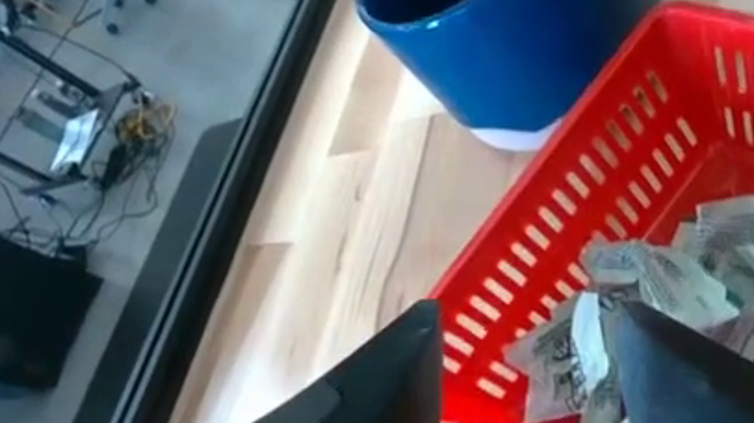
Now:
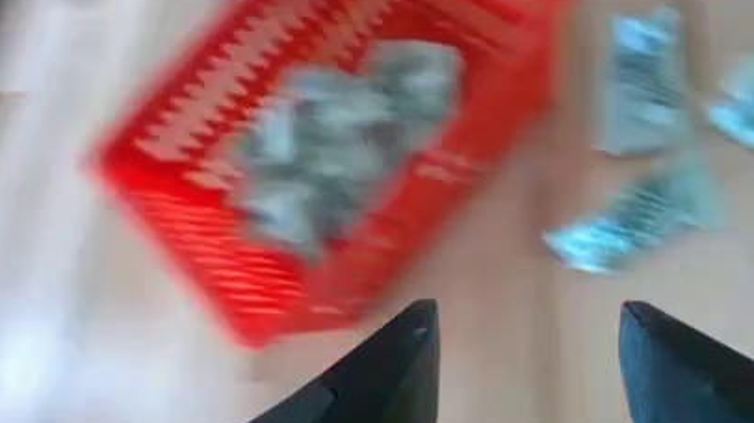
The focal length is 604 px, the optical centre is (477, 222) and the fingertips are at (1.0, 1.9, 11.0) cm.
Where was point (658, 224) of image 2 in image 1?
out of view
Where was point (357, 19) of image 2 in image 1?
[662, 173]
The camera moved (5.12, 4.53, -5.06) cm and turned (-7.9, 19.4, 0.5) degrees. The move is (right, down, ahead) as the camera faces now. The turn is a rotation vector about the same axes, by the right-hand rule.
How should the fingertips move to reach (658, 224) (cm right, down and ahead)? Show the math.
In image 1: out of view, so can't triangulate
Estimated depth ≈ 20.1 cm
Right of the camera = (x − centre x) × depth / focal length = (658 − 477) × 20.1 / 604 = 6.0 cm
Down from the camera = (y − centre y) × depth / focal length = (224 − 222) × 20.1 / 604 = 0.1 cm
From the fingertips = (right, down, depth) − fingertips = (6.0, 0.1, 20.1) − (1.0, 1.9, 11.0) = (5.0, -1.8, 9.1) cm
Between the fingers? no
